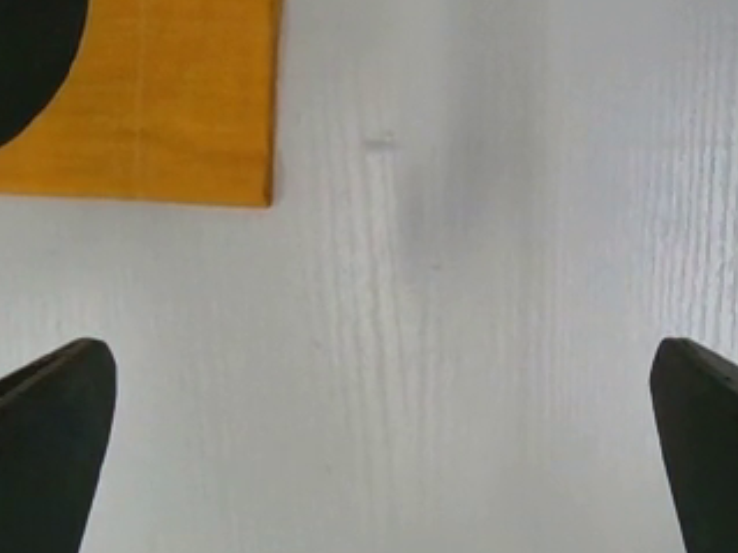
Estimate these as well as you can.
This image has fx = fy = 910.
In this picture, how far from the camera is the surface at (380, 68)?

294 mm.

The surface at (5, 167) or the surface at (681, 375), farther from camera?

The surface at (5, 167).

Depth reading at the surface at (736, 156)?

280 mm.

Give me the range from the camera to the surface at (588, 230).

293 mm.

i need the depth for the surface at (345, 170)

303 mm.

